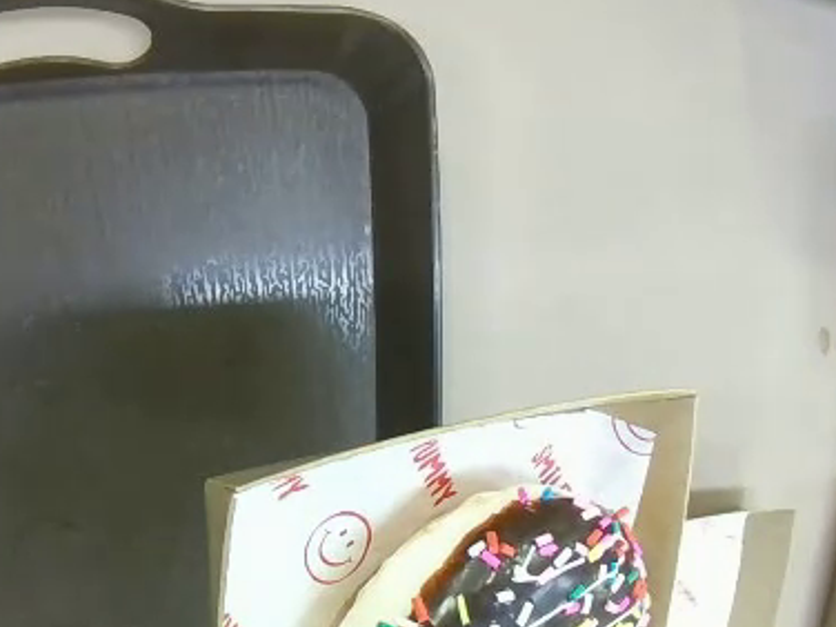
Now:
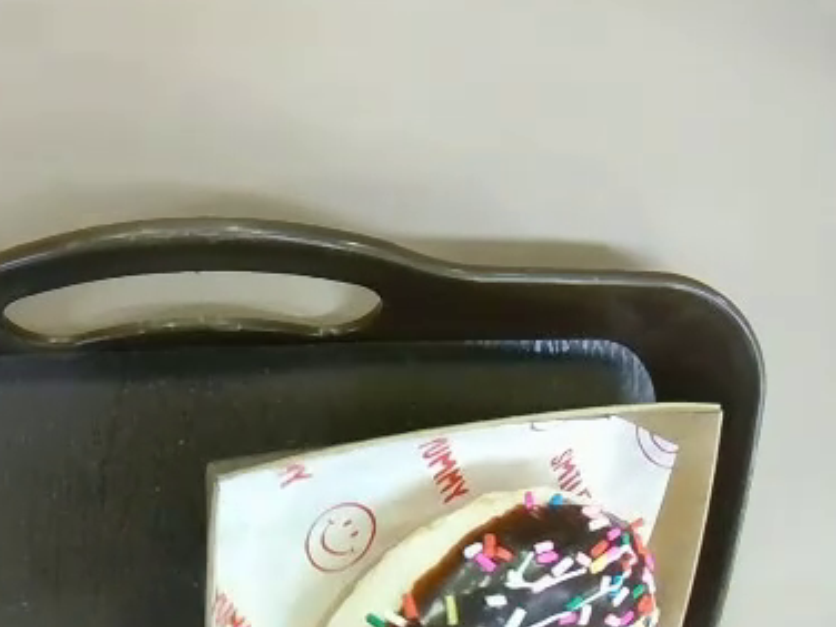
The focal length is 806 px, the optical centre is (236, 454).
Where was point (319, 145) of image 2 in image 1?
out of view
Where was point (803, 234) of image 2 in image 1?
[481, 8]
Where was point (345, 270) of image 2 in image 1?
[125, 4]
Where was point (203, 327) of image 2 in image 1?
[42, 69]
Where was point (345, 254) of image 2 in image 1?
out of view
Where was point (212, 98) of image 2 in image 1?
out of view
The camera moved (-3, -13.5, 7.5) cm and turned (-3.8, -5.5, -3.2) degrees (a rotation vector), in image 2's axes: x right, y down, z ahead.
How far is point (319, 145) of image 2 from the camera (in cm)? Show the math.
In image 1: out of view, so can't triangulate
Depth by eye ≈ 18.5 cm
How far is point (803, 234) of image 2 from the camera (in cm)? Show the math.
In image 1: (481, 8)
Lens distortion: too large to triangulate
Depth by eye ≈ 19.7 cm
